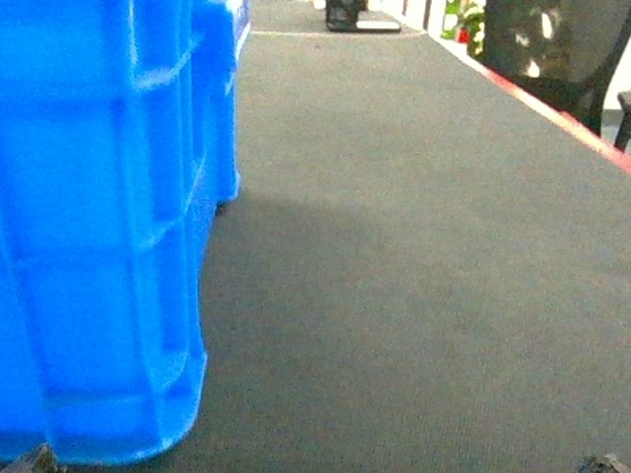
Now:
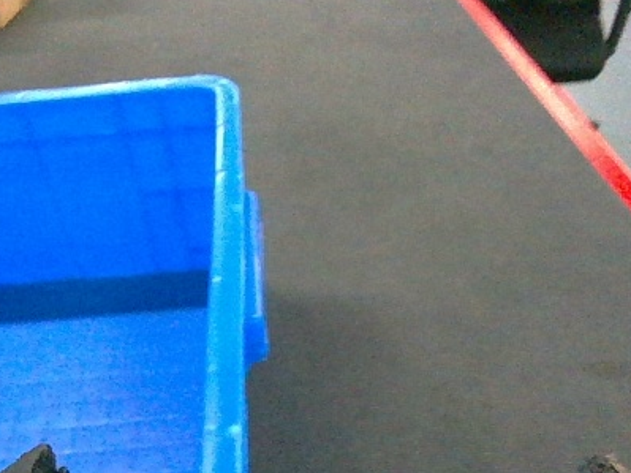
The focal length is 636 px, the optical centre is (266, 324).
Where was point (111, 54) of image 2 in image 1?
hidden
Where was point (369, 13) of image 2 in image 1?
[382, 63]
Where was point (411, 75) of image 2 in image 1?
[419, 95]
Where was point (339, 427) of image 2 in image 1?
[314, 285]
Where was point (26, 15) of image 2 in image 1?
hidden
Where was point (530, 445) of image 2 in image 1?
[535, 313]
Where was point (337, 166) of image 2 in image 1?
[339, 136]
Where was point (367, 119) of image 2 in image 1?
[373, 114]
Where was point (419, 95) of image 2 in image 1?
[426, 106]
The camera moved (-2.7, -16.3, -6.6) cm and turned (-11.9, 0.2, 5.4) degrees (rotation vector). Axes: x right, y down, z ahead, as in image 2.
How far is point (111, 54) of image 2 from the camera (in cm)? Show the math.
Same point in image 1: hidden, so can't triangulate
Depth: about 93.7 cm
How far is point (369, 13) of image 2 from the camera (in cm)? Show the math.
Same point in image 1: (382, 63)
Lens distortion: small
With the camera's turn undone = (382, 63) rotated by (11.9, -0.2, -5.4) degrees = (359, -120)
Disparity in y = -120 - 13 = -133 px
Pixels from centre = -120 - 324 = -444 px
Depth = (focal length * move down - pixels from centre * move ahead) / disparity = (636 * (-16.3) - (-444) * (-6.6)) / (-133) = (-10366.8 - 2930.4) / (-133) = -13297.2 / (-133) = 100.0 cm
